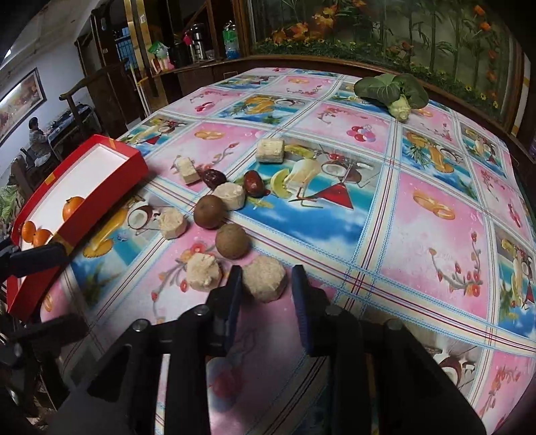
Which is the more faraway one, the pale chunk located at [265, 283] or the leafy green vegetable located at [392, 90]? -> The leafy green vegetable.
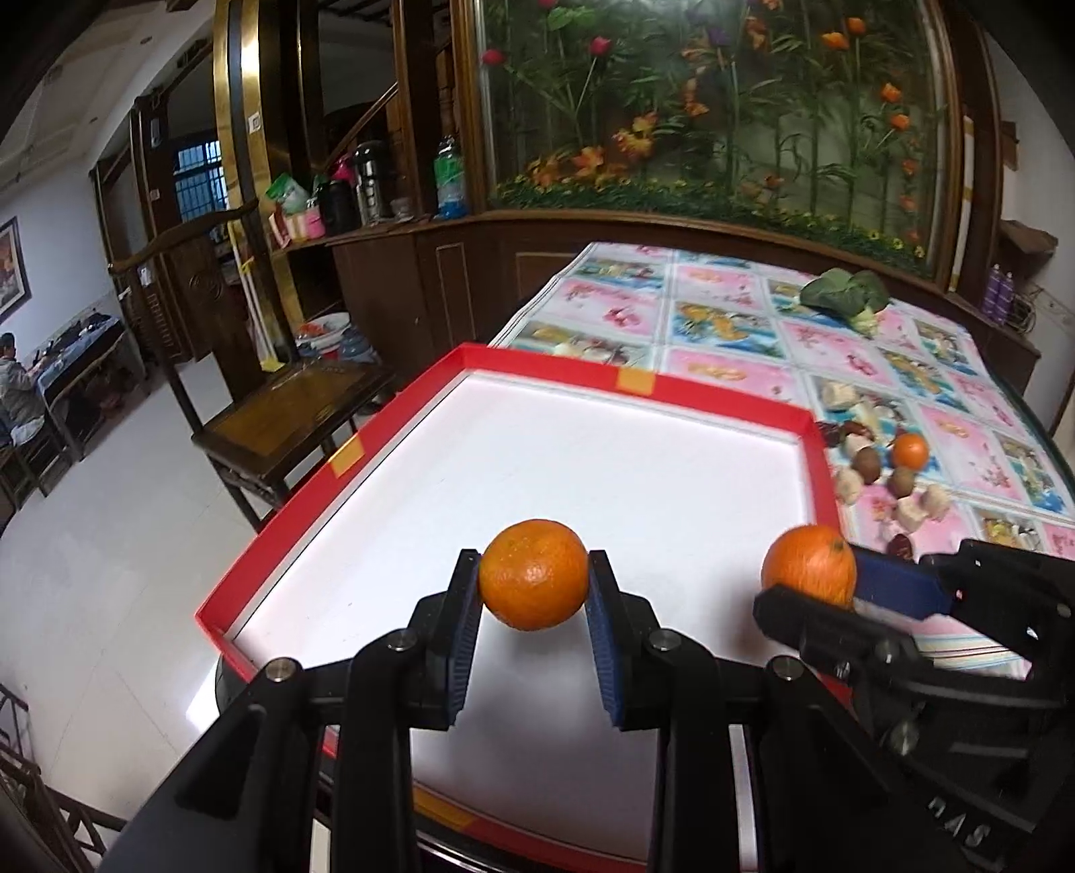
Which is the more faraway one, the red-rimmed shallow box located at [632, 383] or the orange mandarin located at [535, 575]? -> The red-rimmed shallow box.
